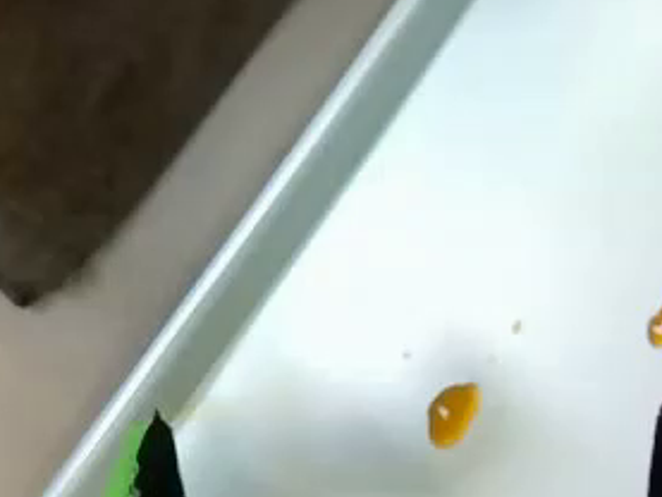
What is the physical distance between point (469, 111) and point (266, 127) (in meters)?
0.061

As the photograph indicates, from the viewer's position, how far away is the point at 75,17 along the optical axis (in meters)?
0.239

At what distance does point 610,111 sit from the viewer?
0.852 ft

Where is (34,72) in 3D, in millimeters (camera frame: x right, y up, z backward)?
(-85, 50, -236)

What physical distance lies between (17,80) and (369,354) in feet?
0.420

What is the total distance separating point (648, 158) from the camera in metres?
0.260

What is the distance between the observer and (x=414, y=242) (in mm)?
251

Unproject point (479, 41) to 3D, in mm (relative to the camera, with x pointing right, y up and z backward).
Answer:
(46, 62, -257)

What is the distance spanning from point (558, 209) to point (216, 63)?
0.360ft

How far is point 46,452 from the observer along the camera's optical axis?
0.237 metres

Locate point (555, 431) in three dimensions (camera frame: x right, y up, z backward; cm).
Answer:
(6.7, -5.4, -25.0)

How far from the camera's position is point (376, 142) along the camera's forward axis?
0.822 feet

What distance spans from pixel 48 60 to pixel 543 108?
5.82 inches

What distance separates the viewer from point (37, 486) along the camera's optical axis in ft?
0.775

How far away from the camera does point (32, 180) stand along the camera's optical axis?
0.233m

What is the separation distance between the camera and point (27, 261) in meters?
0.229

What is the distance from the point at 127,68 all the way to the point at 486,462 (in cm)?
15.4

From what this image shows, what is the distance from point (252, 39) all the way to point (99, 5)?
46mm
